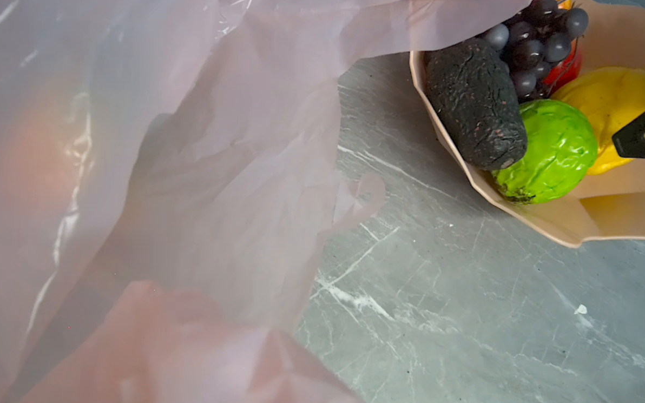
For the log: distance between the point at (572,354) and the point at (414,184) in millimetres? Number only. 174
How far is the point at (573,237) located from the point at (599,192) in millimetres? Number only. 89
Work out how far the point at (367,339) is from the camera's viewpoint. (in millimetres) Number only. 249
How far into the scene is the point at (539,200), counting from the camera in millimetres? Number only. 268
Please tell me the depth of the point at (251,201) as seen from the camera. (in millimetres) Number only. 248
